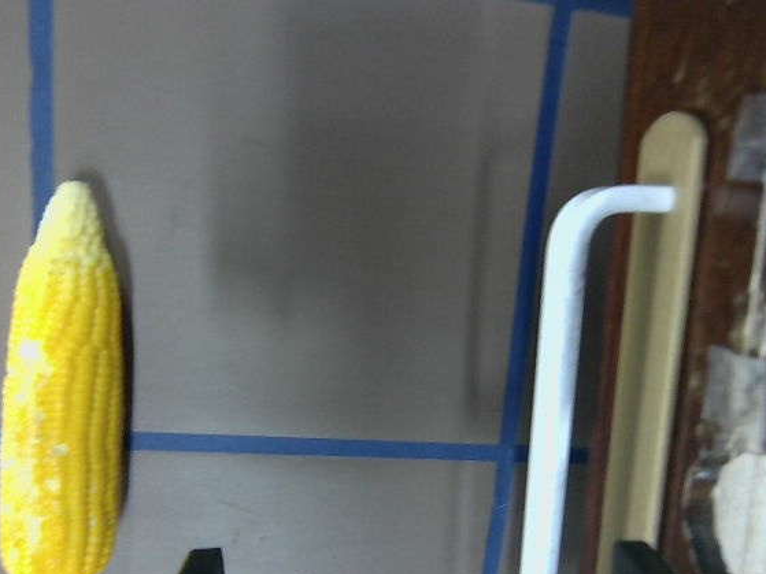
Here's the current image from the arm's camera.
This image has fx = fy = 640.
Prompt: Tallying items from right to left across the image, does the white handle get tallied before the corn?
Response: yes

Prompt: A list of the two items meant to run from left to right was accidentally written right to left. Which item heads that mistaken list, the corn or the white handle?
Response: the white handle

